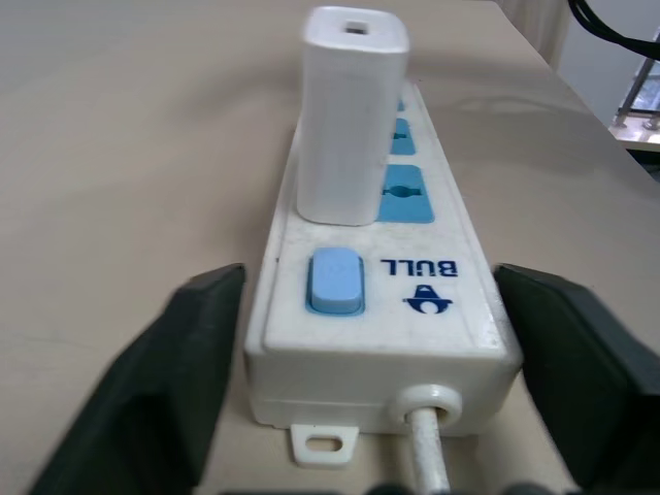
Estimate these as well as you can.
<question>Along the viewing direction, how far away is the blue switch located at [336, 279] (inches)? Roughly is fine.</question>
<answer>Approximately 4 inches.</answer>
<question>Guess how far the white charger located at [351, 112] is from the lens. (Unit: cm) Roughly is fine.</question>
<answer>Around 9 centimeters.</answer>
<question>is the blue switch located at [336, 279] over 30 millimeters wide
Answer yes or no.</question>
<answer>no</answer>
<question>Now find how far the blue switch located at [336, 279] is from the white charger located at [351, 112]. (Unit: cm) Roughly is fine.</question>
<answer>Looks like 4 centimeters.</answer>
